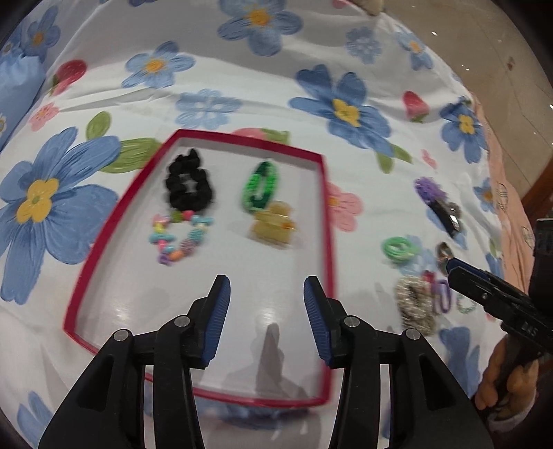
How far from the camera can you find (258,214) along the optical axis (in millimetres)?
207

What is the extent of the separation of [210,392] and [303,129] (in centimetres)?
37.8

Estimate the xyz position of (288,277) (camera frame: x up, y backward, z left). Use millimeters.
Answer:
(-47, -194, -20)

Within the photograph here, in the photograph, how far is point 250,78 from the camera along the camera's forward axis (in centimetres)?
35.6

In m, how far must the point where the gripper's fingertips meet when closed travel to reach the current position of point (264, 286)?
0.058

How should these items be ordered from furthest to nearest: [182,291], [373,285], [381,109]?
[381,109] > [373,285] > [182,291]

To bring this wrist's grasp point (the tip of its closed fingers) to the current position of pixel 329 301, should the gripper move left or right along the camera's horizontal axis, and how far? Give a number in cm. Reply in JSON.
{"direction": "right", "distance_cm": 3.0}

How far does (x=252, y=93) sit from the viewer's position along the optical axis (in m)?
0.347

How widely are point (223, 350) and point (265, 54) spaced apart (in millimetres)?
494

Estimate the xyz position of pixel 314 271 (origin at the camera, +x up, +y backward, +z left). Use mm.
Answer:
(-44, -202, -46)

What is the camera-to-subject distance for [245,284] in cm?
18.3

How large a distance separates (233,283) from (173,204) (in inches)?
3.94

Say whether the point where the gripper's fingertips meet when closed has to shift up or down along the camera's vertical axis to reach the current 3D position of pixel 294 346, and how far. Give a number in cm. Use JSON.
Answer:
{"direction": "down", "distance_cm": 6.4}

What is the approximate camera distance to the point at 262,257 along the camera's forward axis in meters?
0.202

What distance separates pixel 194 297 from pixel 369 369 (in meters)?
0.151

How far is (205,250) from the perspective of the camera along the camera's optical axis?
0.642 feet

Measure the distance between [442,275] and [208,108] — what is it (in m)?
0.475

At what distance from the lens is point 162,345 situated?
61mm

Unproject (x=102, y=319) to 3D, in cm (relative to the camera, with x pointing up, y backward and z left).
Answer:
(-7.9, -12.9, 14.1)

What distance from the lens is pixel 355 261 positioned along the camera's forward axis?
0.221 metres

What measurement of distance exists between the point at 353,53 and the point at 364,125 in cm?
20.0

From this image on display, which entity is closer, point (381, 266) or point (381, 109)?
point (381, 266)

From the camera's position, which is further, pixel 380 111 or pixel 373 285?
pixel 380 111

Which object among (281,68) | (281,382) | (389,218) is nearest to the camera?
(281,382)

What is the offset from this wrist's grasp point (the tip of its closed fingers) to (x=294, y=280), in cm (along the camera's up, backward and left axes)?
(-1.5, -6.3, -2.7)

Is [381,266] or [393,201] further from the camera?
[393,201]

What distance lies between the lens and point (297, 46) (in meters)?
0.335
